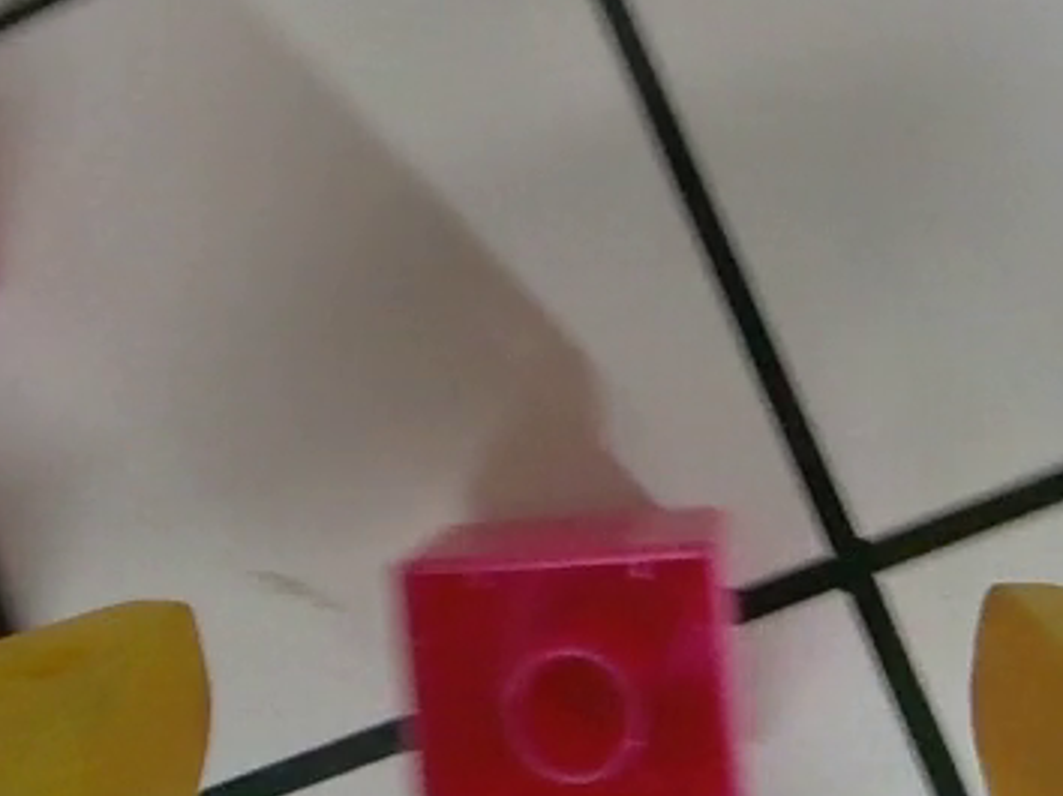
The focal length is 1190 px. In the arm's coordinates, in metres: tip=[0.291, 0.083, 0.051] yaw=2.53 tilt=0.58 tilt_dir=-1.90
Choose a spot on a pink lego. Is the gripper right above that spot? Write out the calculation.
Pink lego: pixel (578, 737)
Spot straight below the gripper: (619, 606)
Offset right in the picture ~ -0.004 m
Offset up in the picture ~ -0.013 m
Picture right, in the arm's axes = (cos(yaw), sin(yaw)) = (cos(2.53), sin(2.53)) = (-0.819, 0.574)
Picture up, in the arm's axes = (-sin(yaw), cos(yaw)) = (-0.574, -0.819)
Move = offset right * picture right + offset up * picture up = -0.004 * (-0.819, 0.574) + (-0.013) * (-0.574, -0.819) = (0.011, 0.008) m
Goal = tip + move = (0.291, 0.083) + (0.011, 0.008) = (0.302, 0.091) m
Length of the move = sqrt(0.011**2 + 0.008**2) = 0.014 m
Lined up (within 0.02 m)? 0.014 < 0.02, so yes
